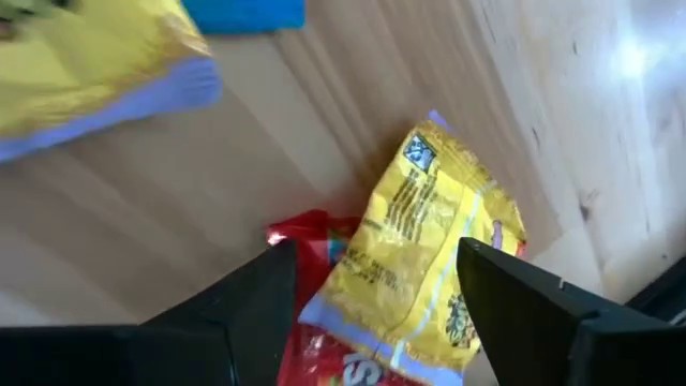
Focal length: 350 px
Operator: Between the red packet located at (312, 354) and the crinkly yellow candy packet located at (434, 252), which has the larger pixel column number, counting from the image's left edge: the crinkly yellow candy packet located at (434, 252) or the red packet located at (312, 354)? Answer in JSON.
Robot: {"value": "the crinkly yellow candy packet"}
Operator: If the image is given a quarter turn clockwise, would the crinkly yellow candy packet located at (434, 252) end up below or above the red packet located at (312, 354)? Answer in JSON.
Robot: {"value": "below"}
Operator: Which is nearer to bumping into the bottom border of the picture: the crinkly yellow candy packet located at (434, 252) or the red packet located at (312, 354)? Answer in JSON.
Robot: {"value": "the red packet"}
